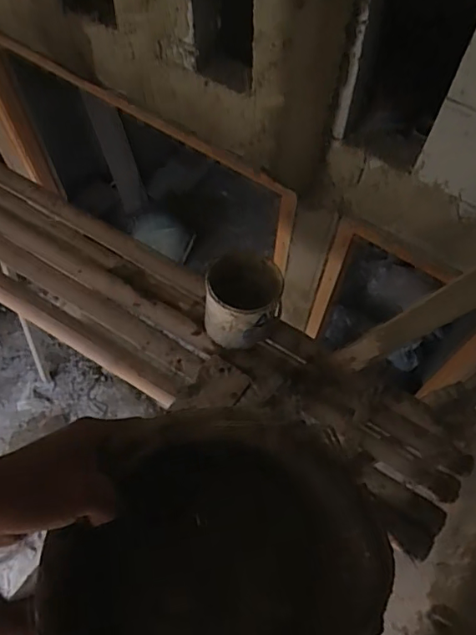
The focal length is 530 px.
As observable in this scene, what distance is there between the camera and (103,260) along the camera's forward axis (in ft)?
4.96

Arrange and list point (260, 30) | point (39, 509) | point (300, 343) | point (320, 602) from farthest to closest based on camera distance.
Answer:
1. point (300, 343)
2. point (260, 30)
3. point (320, 602)
4. point (39, 509)

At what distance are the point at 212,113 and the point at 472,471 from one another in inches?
44.15

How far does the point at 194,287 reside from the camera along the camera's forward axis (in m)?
1.47

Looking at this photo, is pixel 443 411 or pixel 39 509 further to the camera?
pixel 443 411

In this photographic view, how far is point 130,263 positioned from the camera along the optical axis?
5.130 ft

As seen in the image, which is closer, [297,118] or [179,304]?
[297,118]

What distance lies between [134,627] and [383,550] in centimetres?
19.4

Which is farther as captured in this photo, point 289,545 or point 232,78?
point 232,78

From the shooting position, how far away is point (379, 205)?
1.24m

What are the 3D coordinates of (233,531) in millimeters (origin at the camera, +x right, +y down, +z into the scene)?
(-3, 161, 408)

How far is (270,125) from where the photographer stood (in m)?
1.28

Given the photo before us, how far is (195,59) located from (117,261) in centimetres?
59.9

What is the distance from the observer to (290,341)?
55.35 inches

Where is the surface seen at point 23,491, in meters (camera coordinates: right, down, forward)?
(-0.134, 0.109, 0.338)

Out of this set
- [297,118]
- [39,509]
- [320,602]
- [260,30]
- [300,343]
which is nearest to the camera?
[39,509]

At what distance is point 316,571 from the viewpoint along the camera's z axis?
0.41m

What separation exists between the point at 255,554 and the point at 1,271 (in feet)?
4.42

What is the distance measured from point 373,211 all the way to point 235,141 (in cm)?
40.4

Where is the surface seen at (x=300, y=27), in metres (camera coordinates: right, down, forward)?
(0.120, -0.562, 1.011)

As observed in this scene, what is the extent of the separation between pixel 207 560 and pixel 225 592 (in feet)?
0.09

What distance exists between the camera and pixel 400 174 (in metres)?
1.15

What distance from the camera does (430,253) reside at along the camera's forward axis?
4.166 ft
